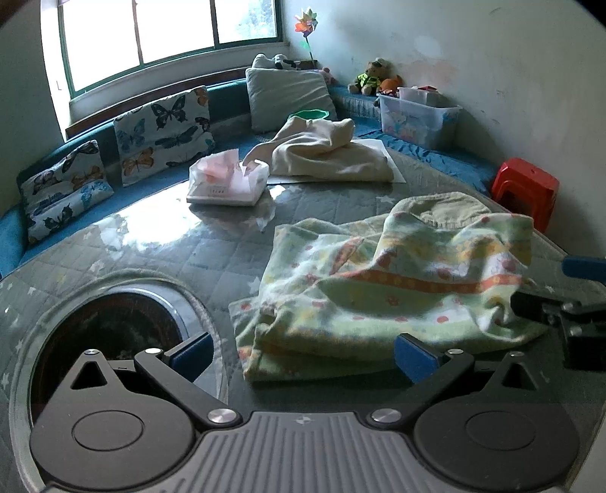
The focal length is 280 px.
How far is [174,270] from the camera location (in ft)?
1.024

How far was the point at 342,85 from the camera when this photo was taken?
6.258ft

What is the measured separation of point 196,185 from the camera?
15.89 inches

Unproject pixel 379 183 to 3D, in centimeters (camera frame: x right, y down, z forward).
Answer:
(12.1, -13.4, 43.3)

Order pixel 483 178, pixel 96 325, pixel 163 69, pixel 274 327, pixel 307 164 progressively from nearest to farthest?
pixel 274 327, pixel 96 325, pixel 307 164, pixel 483 178, pixel 163 69

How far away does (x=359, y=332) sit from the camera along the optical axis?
0.651 ft

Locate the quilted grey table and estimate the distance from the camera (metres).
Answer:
(159,258), 0.331 metres

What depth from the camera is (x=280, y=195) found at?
0.418 metres

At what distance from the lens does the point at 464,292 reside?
0.229 meters

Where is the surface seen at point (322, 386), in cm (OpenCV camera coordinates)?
(1.4, 9.4, 20.4)

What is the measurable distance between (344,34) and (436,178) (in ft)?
6.538

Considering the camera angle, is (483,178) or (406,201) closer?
(406,201)

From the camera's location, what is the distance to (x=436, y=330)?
0.644 ft

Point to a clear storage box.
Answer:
[416,117]

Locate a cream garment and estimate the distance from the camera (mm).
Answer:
[325, 151], 462 mm

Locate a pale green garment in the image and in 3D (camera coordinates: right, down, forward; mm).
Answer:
(378, 288), at (63, 19, 234)

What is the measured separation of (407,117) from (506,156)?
597 mm

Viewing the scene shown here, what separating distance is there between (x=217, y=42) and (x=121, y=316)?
9.021 feet

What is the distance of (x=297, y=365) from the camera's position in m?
0.208

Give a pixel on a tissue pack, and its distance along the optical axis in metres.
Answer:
(227, 182), 0.385 metres

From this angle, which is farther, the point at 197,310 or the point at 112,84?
the point at 112,84

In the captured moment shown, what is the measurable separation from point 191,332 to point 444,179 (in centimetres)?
46.4
